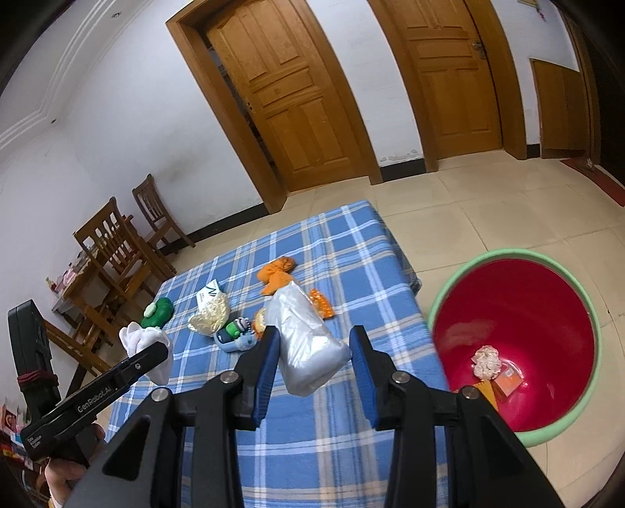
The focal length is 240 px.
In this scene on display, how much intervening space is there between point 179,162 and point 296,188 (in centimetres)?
112.3

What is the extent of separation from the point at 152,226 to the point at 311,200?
1.73 metres

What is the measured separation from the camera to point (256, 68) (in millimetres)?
1370

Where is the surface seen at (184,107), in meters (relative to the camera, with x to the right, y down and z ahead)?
(-1.014, -1.295, 1.364)

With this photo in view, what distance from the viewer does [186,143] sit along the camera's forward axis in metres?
1.59

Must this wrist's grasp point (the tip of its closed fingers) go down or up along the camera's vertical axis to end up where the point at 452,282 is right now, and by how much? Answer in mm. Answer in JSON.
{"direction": "up", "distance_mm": 23}

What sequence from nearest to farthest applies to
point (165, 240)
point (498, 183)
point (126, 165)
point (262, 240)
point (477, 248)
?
1. point (262, 240)
2. point (477, 248)
3. point (498, 183)
4. point (126, 165)
5. point (165, 240)

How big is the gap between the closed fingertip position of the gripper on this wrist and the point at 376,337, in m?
0.13

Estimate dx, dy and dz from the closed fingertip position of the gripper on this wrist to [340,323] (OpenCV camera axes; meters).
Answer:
(0.029, 0.022, 0.136)

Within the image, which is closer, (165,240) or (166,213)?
(166,213)

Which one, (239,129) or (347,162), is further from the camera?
(347,162)

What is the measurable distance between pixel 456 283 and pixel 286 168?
2053 millimetres

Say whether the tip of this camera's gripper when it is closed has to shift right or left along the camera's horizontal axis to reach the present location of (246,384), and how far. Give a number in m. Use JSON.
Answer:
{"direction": "left", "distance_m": 0.025}

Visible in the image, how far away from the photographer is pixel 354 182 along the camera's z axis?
1.86 metres

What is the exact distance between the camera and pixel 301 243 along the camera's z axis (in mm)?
421

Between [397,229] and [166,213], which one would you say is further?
[166,213]

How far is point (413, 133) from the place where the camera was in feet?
4.52

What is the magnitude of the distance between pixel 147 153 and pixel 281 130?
4.224 ft

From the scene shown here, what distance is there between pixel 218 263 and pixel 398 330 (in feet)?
1.34

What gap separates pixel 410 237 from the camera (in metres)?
1.15

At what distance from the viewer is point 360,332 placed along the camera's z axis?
0.368 ft

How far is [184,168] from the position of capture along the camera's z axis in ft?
5.79

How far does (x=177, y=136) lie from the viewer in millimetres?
1541

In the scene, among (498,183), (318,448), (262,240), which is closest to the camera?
(318,448)

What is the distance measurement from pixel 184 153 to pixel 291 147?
0.94 meters

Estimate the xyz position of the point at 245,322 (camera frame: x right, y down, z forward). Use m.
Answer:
(-0.092, 0.070, 0.313)

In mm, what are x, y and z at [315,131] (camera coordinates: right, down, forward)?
(20, -1132, 1712)
